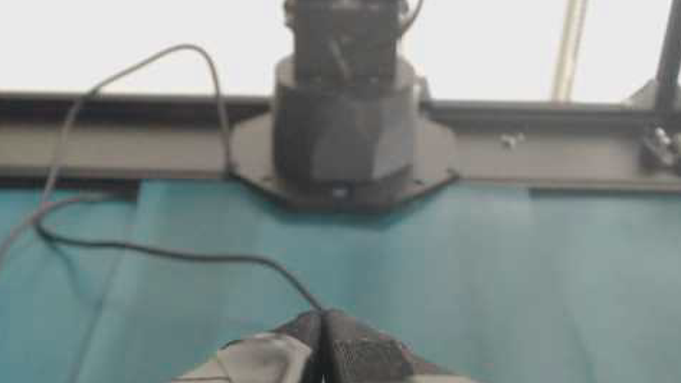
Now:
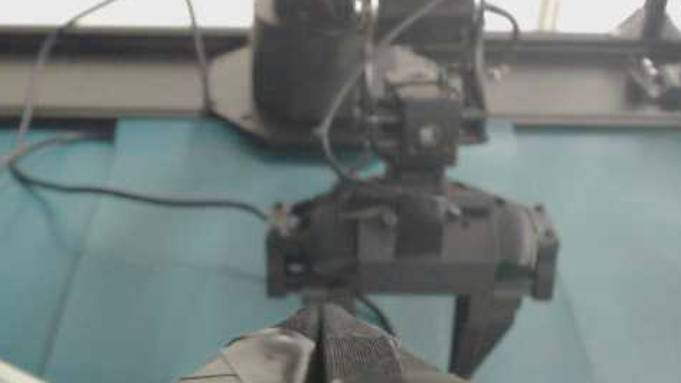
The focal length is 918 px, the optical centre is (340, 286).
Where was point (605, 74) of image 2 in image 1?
[619, 142]
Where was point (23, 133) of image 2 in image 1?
[48, 192]
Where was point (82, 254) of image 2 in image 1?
[103, 306]
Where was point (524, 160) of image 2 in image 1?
[540, 222]
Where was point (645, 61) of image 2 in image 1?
[658, 130]
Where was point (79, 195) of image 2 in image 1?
[102, 250]
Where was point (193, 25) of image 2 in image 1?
[217, 93]
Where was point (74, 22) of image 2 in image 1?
[98, 89]
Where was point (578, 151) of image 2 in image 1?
[593, 214]
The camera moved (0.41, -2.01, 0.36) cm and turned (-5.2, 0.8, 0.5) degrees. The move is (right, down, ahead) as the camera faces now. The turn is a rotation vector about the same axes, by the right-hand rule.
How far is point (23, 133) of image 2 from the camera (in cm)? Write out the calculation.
In image 1: (48, 192)
Lens distortion: small
Without the rotation = (48, 192) rotated by (5.2, -0.8, -0.5) degrees = (29, 109)
Parallax in y = 109 − 133 = -24 px
Pixels from centre = 109 − 286 = -177 px
Depth = (focal length × move down − pixels from centre × move ahead) / parallax = (918 × (-2.01) − (-177) × 0.36) / (-24) = (-1845.18 − (-63.72)) / (-24) = -1781.46 / (-24) = 74.2 cm
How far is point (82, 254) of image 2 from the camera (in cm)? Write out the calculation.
In image 1: (103, 306)
Lens distortion: small
Without the rotation = (103, 306) rotated by (5.2, -0.8, -0.5) degrees = (89, 225)
Parallax in y = 225 − 254 = -29 px
Pixels from centre = 225 − 286 = -61 px
Depth = (focal length × move down − pixels from centre × move ahead) / parallax = (918 × (-2.01) − (-61) × 0.36) / (-29) = (-1845.18 − (-21.96)) / (-29) = -1823.22 / (-29) = 62.9 cm
